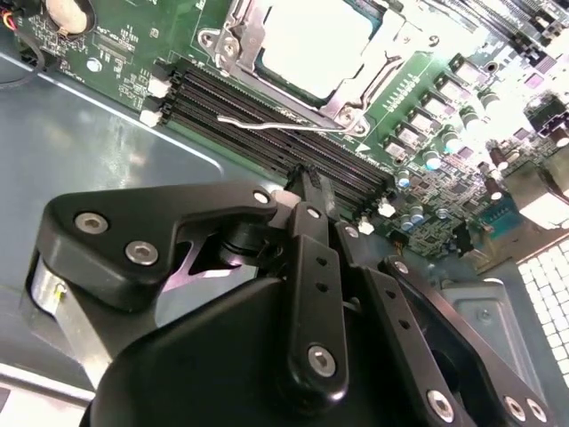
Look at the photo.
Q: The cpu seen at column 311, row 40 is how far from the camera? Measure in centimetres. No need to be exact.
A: 16 centimetres
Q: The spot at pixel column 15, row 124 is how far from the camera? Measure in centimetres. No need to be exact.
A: 17 centimetres
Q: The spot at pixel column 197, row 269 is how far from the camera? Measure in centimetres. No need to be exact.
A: 10 centimetres
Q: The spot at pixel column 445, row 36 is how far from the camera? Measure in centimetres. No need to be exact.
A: 16 centimetres
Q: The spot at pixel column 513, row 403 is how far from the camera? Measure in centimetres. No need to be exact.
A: 8 centimetres
